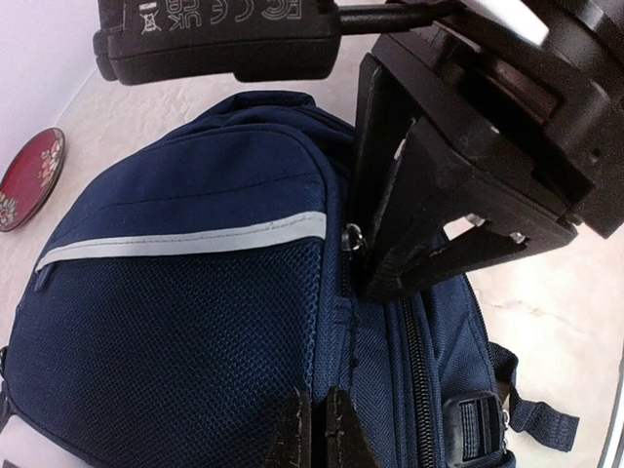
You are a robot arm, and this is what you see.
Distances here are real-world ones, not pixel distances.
The direct distance between pixel (217, 100) and pixel (335, 323) works out to 30 cm.
The direct distance between pixel (23, 131) and pixel (157, 175) works out to 44 cm.
The direct distance between pixel (465, 376) and pixel (151, 354) works out to 14 cm.
Of pixel (186, 230) and pixel (217, 100), the one farther from the camera is pixel (217, 100).
The nearer to the camera, of pixel (151, 354) and pixel (157, 175), is pixel (151, 354).
